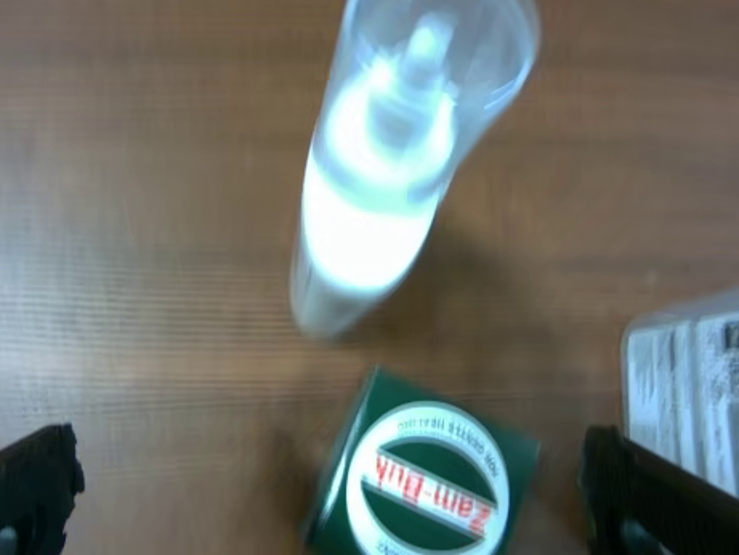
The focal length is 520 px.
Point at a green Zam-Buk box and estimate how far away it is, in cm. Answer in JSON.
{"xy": [424, 483], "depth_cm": 17.1}
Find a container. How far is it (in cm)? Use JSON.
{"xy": [731, 356], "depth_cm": 15.8}
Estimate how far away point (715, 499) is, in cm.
6.5
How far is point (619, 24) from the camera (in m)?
0.262
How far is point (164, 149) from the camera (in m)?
0.218
